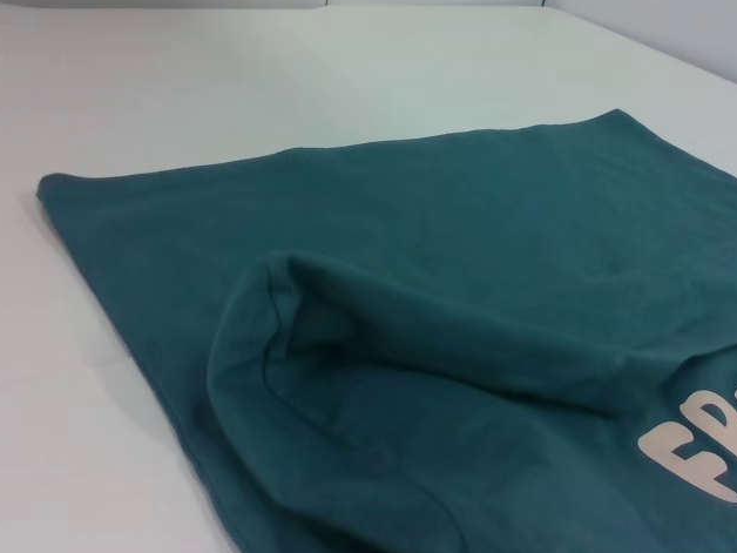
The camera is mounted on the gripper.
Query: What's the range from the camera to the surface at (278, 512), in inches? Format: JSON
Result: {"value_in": 10.3}
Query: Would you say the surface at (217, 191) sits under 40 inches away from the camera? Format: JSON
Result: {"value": true}
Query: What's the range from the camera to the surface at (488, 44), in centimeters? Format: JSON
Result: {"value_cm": 86.5}
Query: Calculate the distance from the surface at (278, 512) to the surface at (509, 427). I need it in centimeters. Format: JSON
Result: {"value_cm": 10.7}
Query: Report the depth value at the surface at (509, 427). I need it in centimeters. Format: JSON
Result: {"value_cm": 30.8}
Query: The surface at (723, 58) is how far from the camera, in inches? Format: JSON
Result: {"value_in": 34.9}
